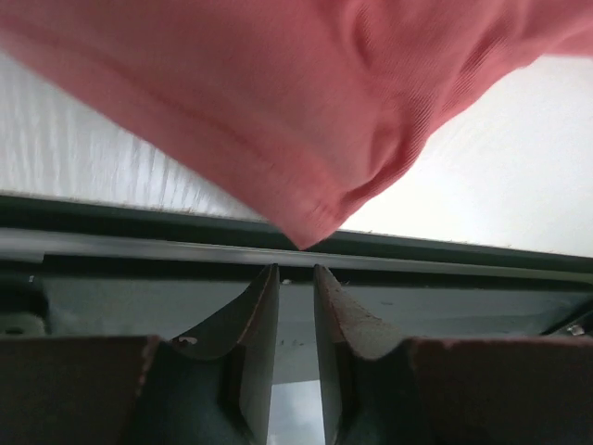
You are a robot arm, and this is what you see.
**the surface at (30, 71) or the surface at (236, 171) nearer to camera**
the surface at (30, 71)

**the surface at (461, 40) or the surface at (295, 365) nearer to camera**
the surface at (461, 40)

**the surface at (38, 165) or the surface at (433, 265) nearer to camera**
the surface at (38, 165)

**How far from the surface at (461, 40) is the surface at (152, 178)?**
98 mm

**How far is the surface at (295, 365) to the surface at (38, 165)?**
207 mm

